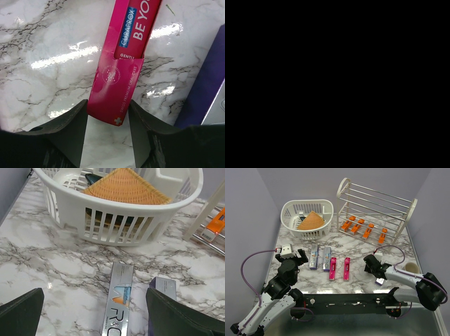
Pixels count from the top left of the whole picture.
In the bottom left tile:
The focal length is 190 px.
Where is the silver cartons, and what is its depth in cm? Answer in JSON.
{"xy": [118, 312], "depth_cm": 36.9}
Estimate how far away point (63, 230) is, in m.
0.511
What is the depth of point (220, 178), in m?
0.607
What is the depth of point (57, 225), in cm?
51.6
